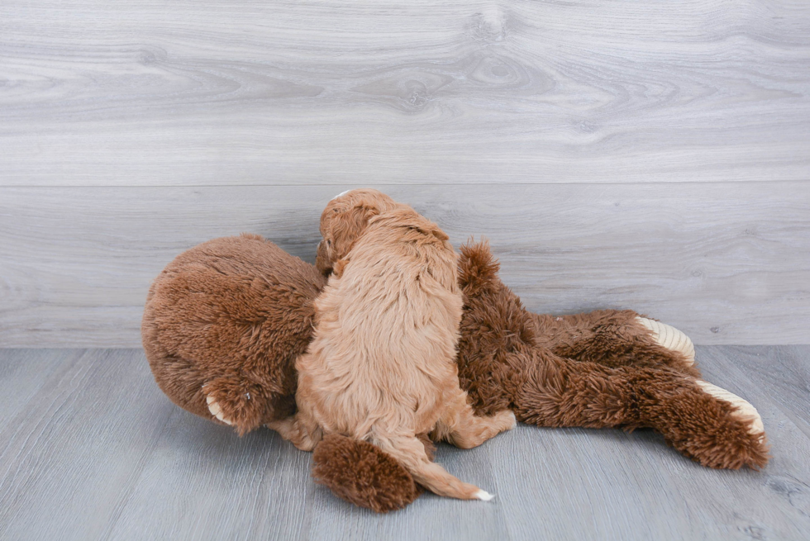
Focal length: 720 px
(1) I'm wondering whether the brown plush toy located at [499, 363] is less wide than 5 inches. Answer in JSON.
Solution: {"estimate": false}
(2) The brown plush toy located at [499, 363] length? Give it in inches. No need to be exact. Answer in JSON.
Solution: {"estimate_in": 24}
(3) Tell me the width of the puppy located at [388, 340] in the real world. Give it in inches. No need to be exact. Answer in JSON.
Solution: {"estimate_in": 6}
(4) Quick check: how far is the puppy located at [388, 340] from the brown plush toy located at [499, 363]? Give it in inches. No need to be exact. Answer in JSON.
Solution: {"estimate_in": 6}
